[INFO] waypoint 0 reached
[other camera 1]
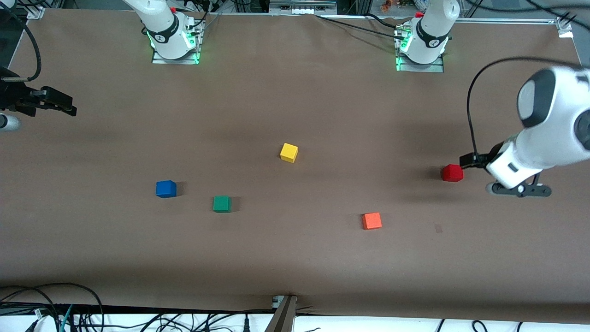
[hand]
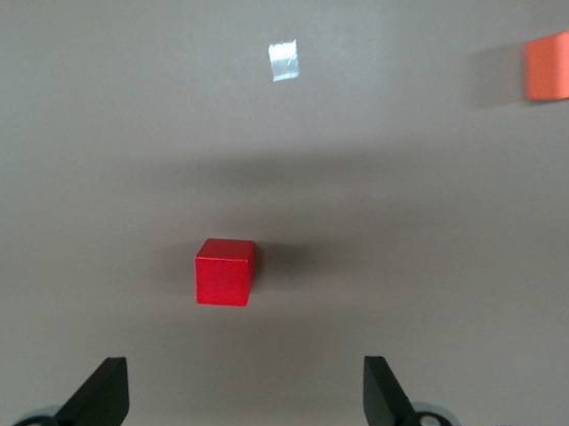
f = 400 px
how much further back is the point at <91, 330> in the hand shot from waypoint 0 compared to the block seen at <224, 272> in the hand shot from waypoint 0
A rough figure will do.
around 7 centimetres
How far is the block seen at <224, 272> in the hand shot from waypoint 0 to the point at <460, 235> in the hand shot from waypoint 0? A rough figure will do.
around 23 centimetres
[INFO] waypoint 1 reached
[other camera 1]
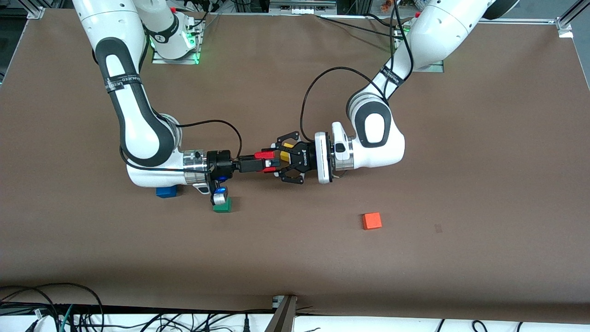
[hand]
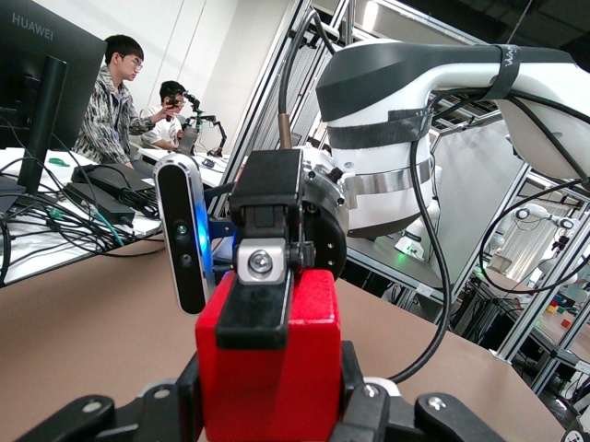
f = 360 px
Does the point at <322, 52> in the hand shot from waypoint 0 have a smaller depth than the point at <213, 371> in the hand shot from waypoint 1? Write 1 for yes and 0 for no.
0
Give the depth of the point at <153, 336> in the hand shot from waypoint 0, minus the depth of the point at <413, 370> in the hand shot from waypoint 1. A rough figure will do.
7 centimetres
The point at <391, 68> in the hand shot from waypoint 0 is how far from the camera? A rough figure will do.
around 36 centimetres
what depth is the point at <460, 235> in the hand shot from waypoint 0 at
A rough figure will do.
around 40 centimetres
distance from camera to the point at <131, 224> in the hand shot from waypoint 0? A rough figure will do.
around 41 centimetres
